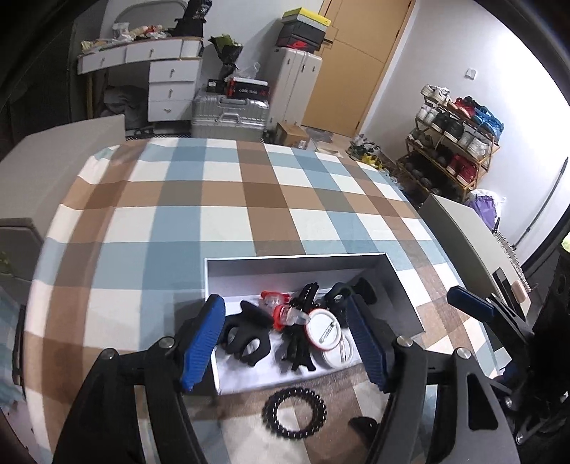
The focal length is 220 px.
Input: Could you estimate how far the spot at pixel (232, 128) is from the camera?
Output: 1191 millimetres.
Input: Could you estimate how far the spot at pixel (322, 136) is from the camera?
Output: 1961 millimetres.
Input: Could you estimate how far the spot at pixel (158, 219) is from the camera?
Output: 243 millimetres.
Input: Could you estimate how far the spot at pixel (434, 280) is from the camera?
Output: 315 millimetres.
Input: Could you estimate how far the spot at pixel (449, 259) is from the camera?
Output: 376 millimetres.
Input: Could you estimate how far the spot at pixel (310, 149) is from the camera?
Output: 1595 millimetres.
